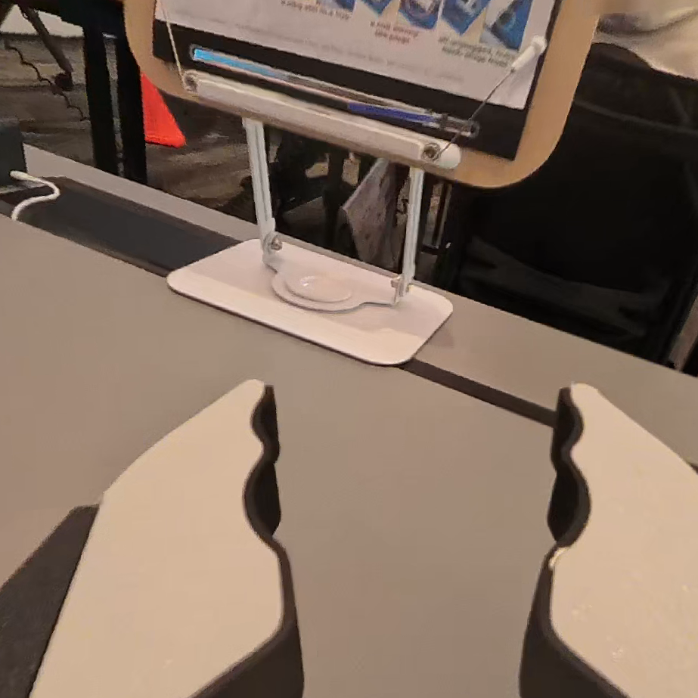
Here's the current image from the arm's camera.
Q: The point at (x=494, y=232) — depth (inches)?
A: Somewhere near 48.4 inches.
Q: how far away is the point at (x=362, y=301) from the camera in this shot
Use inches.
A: 22.2 inches from the camera.
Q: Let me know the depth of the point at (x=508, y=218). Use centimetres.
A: Estimated at 119.3 centimetres.
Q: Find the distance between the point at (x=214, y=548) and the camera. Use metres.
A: It's roughly 0.083 metres from the lens.
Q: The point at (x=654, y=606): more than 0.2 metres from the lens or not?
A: no
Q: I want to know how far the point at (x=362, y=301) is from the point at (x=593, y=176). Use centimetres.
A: I get 68.6 centimetres.
